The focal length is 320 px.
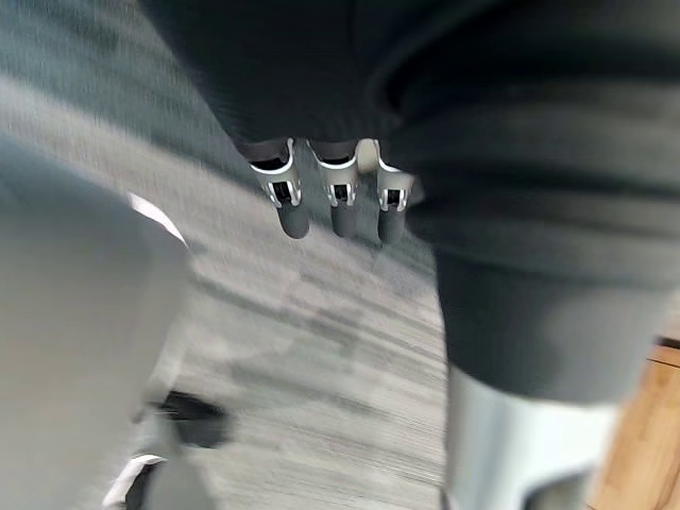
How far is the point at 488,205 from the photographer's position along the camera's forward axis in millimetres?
56

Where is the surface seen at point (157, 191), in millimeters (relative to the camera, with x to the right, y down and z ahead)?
(-299, -115, 504)

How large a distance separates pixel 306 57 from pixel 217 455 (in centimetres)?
70.3

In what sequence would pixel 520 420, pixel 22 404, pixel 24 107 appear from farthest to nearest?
1. pixel 24 107
2. pixel 22 404
3. pixel 520 420

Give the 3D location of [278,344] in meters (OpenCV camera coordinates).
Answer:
(-0.132, 0.150, 0.605)

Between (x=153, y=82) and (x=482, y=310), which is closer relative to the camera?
(x=482, y=310)

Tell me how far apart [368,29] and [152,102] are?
1.852 ft

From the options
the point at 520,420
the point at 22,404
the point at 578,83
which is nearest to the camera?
the point at 578,83

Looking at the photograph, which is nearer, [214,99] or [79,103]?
[214,99]

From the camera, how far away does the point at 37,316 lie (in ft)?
0.36

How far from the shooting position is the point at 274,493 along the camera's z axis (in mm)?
661

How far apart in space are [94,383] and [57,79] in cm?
55.2

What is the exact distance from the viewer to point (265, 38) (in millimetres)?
64

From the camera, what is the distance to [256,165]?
0.14 meters

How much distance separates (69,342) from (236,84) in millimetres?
109

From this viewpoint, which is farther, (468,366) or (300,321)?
(300,321)

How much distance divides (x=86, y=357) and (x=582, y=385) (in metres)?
0.15

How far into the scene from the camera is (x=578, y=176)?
0.162 feet

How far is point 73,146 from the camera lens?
1.531 ft

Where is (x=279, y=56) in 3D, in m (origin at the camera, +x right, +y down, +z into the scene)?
(-0.014, -0.044, 0.067)

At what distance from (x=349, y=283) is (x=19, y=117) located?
0.56m

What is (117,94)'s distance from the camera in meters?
0.47

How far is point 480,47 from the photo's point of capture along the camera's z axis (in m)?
0.05
